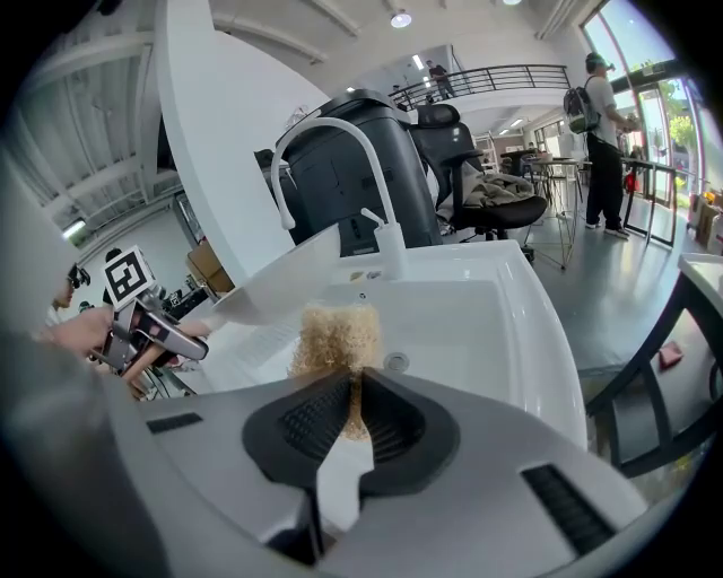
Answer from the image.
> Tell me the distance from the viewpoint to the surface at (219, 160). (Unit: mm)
Around 379 mm
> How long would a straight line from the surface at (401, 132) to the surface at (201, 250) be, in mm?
Around 1533 mm
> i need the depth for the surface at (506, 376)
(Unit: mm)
Around 131 mm
